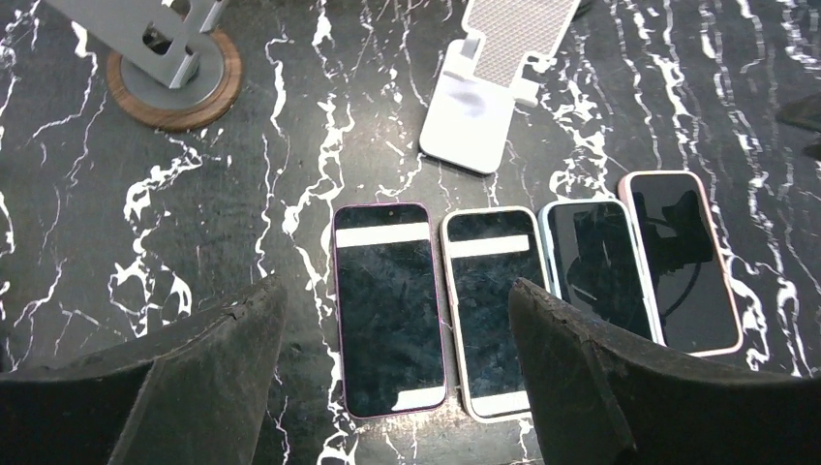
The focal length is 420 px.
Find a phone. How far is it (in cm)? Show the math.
Pixel: (383, 252)
Endpoints: (378, 204), (396, 413)
Size in pixels = √((396 − 378)² + (413 − 204)²) = 210 px
True size ≈ 14.5 cm
Distance from the camera = focal length × true size ÷ size in pixels = 420 × 14.5 ÷ 210 = 29.0 cm
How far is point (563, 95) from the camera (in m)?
0.365
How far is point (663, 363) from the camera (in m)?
0.072
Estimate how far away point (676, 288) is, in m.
0.328
